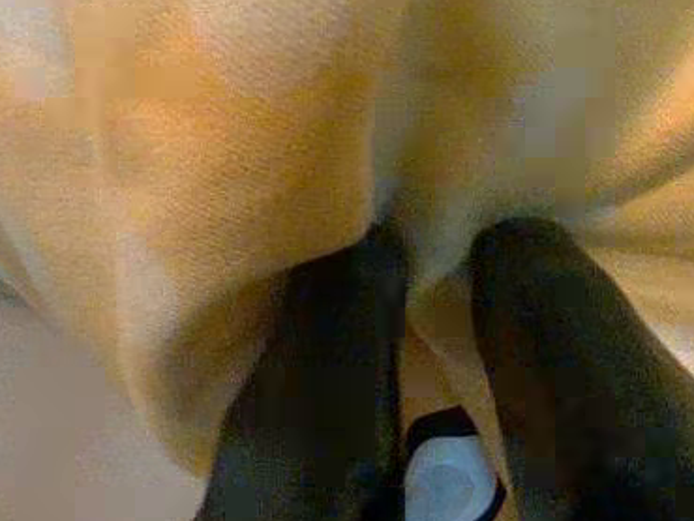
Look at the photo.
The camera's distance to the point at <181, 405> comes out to 3 inches.
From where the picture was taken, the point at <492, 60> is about 3 inches away.
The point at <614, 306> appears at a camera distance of 3 inches.
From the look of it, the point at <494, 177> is 3 inches from the camera.
